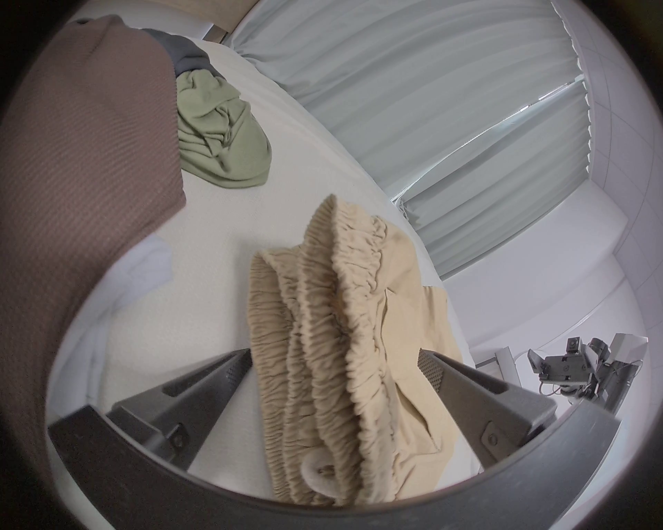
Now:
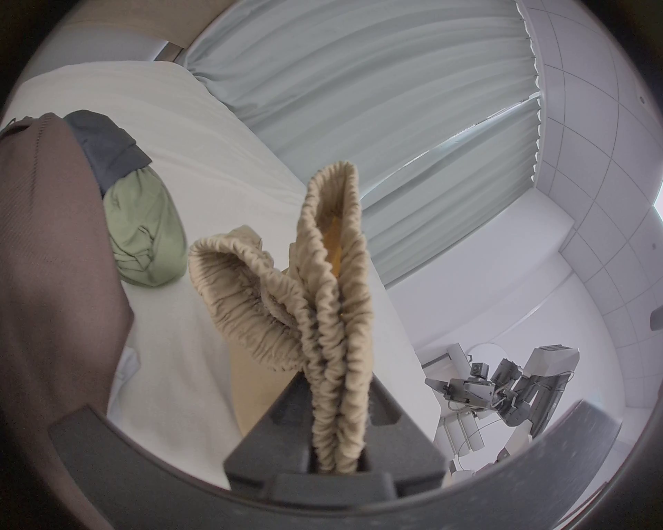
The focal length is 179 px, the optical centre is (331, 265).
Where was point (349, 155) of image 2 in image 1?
[403, 134]
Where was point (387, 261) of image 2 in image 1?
[444, 250]
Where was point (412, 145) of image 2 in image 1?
[469, 125]
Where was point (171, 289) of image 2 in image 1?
[244, 195]
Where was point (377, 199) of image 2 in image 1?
[433, 182]
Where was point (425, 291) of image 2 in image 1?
[479, 287]
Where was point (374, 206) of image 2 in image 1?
[430, 190]
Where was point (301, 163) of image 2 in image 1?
[356, 142]
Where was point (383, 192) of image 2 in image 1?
[439, 174]
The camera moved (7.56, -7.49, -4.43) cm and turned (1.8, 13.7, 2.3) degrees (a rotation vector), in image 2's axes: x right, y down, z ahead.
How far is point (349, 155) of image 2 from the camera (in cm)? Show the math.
Match in image 1: (403, 134)
Lens distortion: too large to triangulate
Depth by eye: about 103.7 cm
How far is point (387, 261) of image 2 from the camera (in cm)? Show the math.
Match in image 1: (444, 250)
Lens distortion: too large to triangulate
Depth by eye: about 194.3 cm
